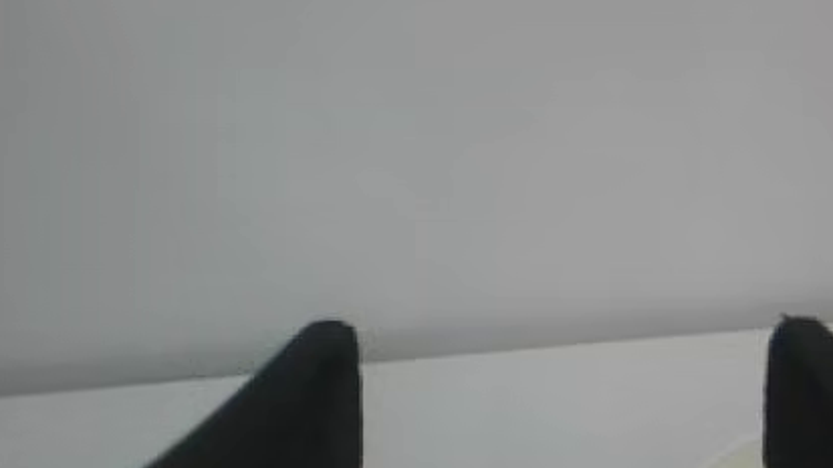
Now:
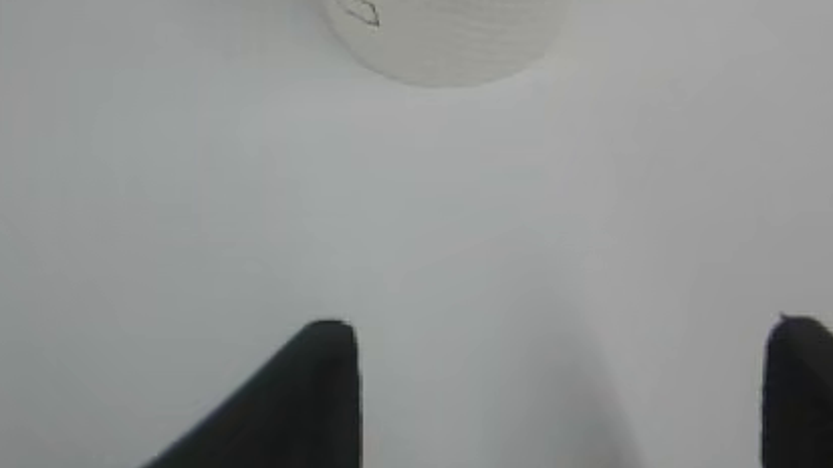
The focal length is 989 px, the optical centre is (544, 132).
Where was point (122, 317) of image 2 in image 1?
out of view
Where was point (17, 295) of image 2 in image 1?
out of view
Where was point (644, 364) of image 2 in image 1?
out of view
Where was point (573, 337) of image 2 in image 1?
out of view
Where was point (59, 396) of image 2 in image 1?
out of view
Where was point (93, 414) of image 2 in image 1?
out of view
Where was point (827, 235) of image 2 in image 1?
out of view
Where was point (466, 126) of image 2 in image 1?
out of view
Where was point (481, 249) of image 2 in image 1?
out of view
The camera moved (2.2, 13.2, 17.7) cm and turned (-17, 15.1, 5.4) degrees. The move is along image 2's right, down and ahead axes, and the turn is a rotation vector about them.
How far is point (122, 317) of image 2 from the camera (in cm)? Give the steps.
In image 1: out of view, so can't triangulate
Estimated depth ≈ 18.6 cm
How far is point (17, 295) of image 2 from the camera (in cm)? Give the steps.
In image 1: out of view, so can't triangulate
Estimated depth ≈ 18.8 cm
